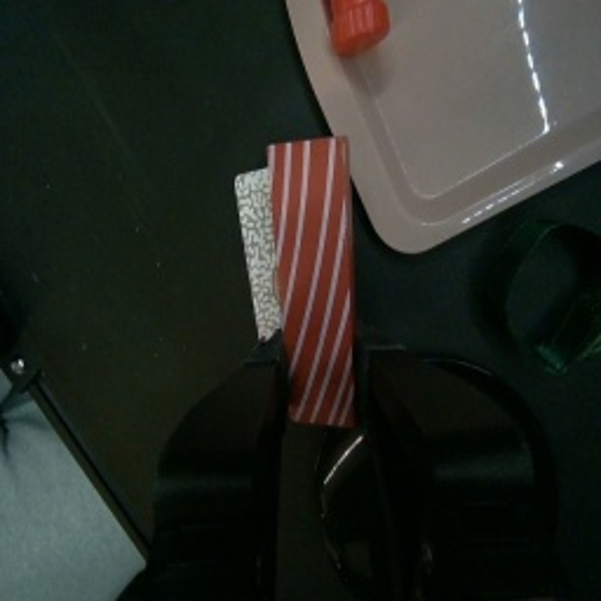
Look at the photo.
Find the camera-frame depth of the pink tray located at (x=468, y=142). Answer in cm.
15.4 cm
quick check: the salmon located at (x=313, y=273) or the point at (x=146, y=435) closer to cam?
the salmon located at (x=313, y=273)
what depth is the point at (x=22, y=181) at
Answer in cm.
20.0 cm
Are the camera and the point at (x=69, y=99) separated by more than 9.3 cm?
yes
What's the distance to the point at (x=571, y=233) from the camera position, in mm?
155 mm
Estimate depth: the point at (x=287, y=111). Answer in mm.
168 mm
